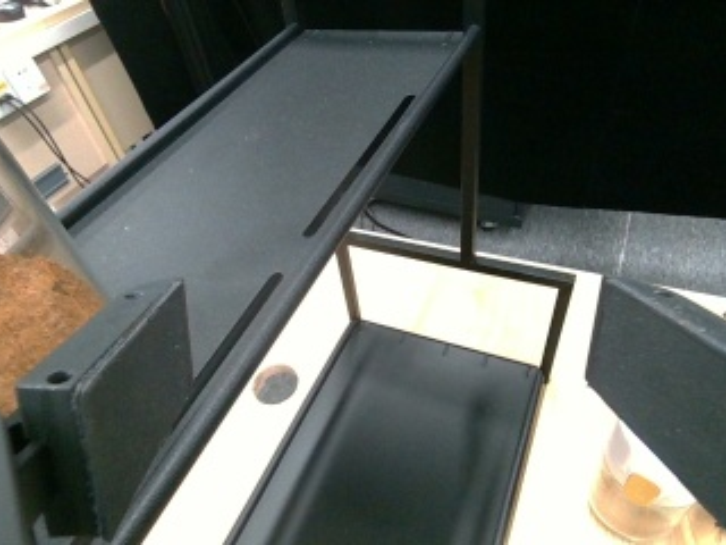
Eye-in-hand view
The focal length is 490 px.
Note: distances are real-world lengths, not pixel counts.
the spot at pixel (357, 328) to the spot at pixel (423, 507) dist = 18.3 centimeters.
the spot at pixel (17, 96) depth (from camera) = 110.9 centimeters.
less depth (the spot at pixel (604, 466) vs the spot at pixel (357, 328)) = The spot at pixel (604, 466).
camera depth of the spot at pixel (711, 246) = 128.1 centimeters.
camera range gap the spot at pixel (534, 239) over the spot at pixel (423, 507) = 100.9 centimeters.
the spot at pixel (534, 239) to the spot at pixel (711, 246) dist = 41.9 centimeters.
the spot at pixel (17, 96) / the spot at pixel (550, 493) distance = 133.8 centimeters.
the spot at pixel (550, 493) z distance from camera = 37.6 centimeters.
